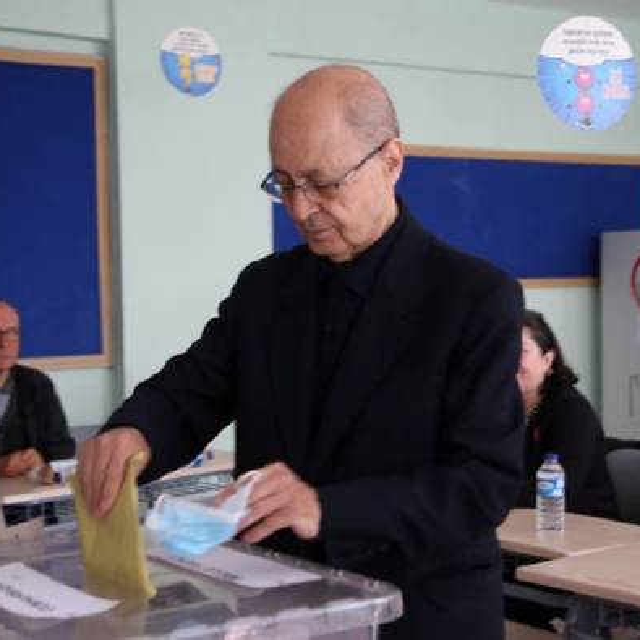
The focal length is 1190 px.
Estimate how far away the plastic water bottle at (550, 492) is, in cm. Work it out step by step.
Edge pixels: (550, 453), (550, 531)
Real span ≈ 22.2 cm
Span in the image = 531 - 453 = 78 px
Depth = focal length · real span / span in the image = 1190 · 22.2 / 78 = 338.7 cm
